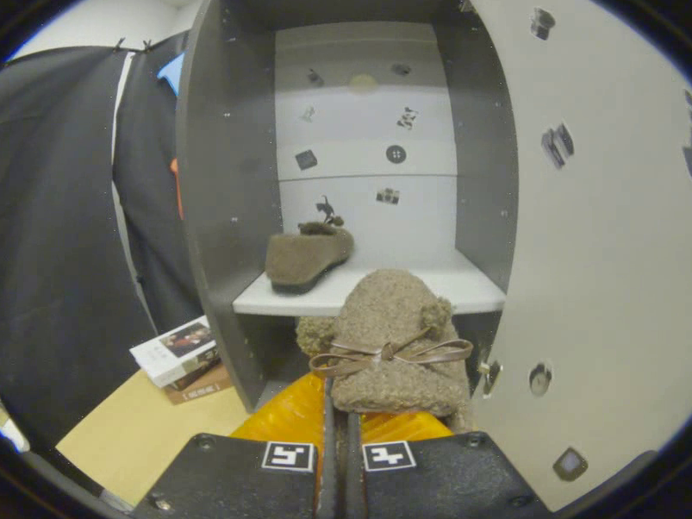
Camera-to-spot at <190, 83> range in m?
Roughly 0.21 m.

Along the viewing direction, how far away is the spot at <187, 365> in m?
Roughly 0.47 m.

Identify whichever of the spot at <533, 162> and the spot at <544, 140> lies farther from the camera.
The spot at <533, 162>.

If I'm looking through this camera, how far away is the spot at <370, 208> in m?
Roughly 0.54 m.

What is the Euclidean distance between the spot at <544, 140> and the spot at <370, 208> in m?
Roughly 0.38 m.

